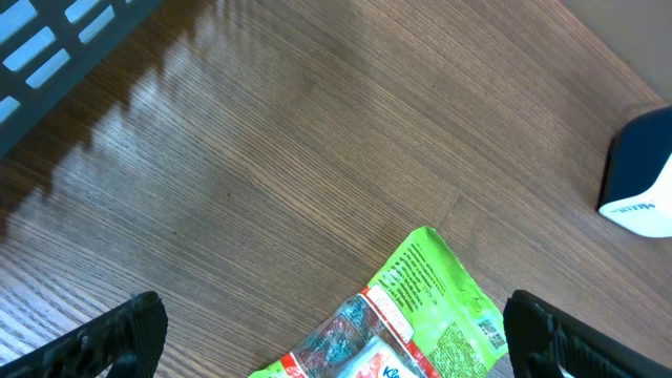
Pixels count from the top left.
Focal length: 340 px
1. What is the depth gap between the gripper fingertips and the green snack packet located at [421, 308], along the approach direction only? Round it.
12cm
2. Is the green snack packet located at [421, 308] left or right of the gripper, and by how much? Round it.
7cm right
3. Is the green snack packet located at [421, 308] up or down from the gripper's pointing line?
down
